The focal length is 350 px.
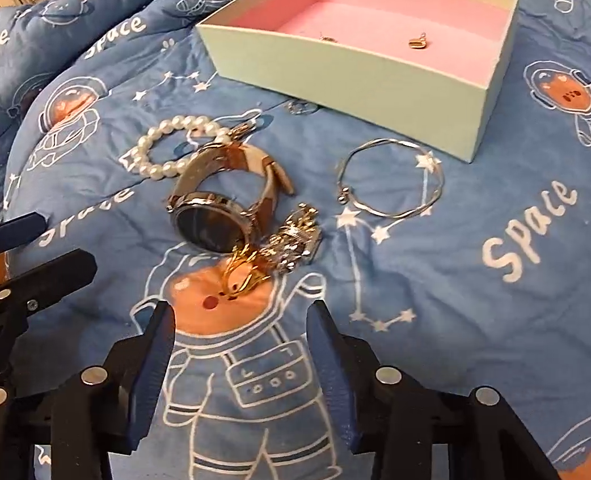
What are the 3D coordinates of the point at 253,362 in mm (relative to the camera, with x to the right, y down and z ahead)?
(-15, 49, 133)

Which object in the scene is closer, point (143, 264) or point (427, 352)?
point (427, 352)

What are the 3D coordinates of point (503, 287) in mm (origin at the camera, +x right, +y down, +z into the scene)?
(91, 21, 131)

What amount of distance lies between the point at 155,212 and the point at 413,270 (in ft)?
0.455

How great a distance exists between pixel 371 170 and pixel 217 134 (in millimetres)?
98

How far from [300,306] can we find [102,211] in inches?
5.41

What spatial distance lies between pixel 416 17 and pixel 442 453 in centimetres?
30.7

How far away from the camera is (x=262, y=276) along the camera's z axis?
0.505ft

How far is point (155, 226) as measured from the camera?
179 millimetres

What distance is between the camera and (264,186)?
183 mm

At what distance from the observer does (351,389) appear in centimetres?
7.9

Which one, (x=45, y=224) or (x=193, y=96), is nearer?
(x=45, y=224)

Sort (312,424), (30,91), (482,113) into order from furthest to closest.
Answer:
1. (30,91)
2. (482,113)
3. (312,424)

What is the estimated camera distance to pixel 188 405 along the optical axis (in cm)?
12.5

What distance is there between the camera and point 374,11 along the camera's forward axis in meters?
0.263

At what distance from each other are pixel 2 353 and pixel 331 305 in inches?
5.21

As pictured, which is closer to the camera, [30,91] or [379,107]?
[379,107]

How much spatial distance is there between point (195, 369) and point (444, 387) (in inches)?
3.95

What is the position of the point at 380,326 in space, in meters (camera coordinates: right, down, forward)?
(0.035, 0.035, 0.134)

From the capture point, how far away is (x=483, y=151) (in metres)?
0.168

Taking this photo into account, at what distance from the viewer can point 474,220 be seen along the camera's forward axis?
0.493 ft

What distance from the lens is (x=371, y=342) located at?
131mm

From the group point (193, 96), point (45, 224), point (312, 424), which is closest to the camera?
point (312, 424)
